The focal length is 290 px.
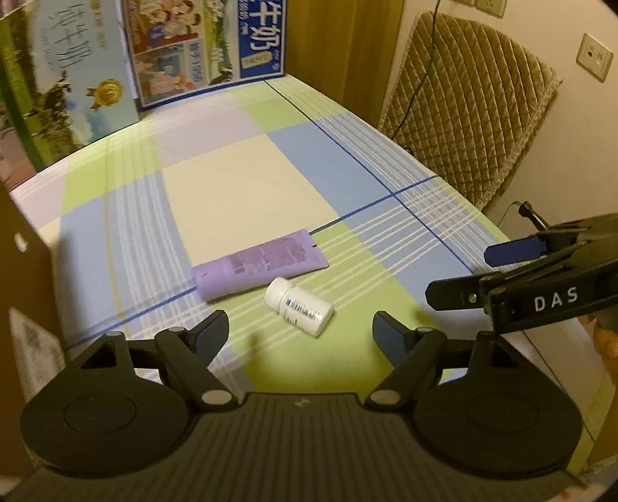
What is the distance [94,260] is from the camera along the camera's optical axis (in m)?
0.231

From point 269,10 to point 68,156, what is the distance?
1.365 feet

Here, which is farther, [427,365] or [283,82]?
[283,82]

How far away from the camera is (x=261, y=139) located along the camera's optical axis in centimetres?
35.9

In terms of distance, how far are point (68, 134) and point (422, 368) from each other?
50.5cm

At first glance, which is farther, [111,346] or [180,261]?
[180,261]

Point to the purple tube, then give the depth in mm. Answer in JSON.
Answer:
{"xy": [260, 265], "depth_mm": 223}

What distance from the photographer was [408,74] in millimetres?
673

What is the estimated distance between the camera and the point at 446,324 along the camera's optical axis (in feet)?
0.713

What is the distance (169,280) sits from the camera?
22.8 cm

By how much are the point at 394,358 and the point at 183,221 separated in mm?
232

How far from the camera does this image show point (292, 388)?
0.185m

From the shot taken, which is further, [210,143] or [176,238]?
[210,143]

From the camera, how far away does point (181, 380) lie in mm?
66

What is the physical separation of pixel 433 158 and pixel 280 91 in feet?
1.655

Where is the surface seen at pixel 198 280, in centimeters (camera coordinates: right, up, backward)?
(-7.6, -2.6, -20.3)

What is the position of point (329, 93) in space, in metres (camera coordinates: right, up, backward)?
(0.077, 0.428, -0.731)

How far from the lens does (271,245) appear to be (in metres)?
0.240
